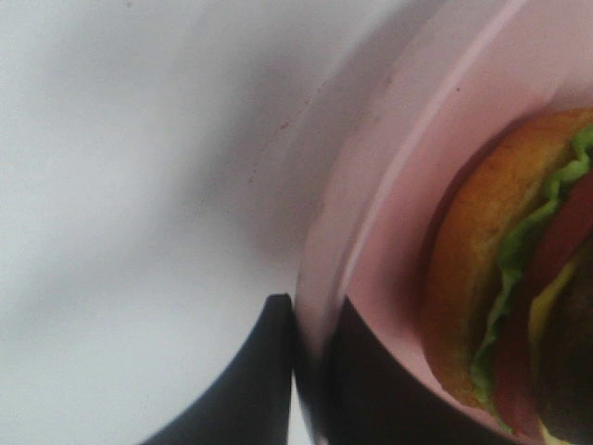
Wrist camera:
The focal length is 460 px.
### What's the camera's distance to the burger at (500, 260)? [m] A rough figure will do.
0.12 m

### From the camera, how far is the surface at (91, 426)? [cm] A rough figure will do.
17 cm

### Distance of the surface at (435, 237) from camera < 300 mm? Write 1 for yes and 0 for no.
1

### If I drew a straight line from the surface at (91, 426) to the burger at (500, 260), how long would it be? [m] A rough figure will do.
0.15 m

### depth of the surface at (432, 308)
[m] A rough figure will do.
0.13 m

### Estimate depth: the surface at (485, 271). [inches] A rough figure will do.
5 in

